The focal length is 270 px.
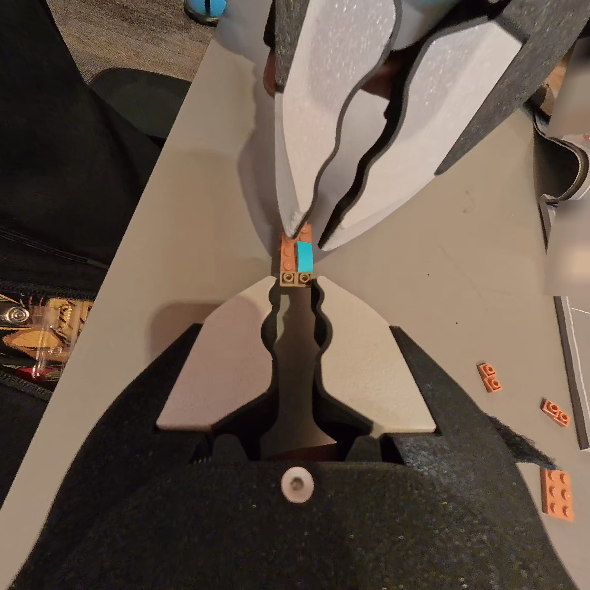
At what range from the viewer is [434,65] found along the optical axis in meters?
0.087

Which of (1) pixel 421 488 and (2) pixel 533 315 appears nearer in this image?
(1) pixel 421 488

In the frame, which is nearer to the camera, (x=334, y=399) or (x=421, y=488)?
(x=421, y=488)

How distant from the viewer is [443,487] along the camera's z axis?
1.93 inches

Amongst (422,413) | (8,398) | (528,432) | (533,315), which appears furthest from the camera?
(533,315)

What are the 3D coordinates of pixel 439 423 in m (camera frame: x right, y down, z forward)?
(0.035, 0.031, 0.064)

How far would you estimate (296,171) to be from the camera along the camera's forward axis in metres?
0.106

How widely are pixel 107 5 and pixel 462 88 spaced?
205.7 cm

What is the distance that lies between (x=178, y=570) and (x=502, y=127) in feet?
1.197

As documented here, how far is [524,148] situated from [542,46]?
0.227 metres

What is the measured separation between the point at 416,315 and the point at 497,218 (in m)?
0.120

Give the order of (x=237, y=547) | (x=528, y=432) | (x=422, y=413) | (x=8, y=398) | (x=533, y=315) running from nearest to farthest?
(x=237, y=547) < (x=422, y=413) < (x=8, y=398) < (x=528, y=432) < (x=533, y=315)

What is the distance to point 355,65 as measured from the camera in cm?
8.8

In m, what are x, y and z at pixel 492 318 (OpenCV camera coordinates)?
(0.136, 0.017, 0.183)

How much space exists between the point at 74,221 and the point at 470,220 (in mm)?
278

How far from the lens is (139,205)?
0.162m

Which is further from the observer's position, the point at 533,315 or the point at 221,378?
the point at 533,315

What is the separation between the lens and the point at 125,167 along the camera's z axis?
0.217m

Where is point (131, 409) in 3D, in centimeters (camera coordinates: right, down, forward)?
(-4.0, 2.8, 6.6)

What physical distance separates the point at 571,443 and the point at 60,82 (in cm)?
39.1

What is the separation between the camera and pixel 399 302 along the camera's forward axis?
0.174 meters

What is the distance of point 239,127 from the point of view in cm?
19.5

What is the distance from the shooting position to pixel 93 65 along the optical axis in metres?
1.204
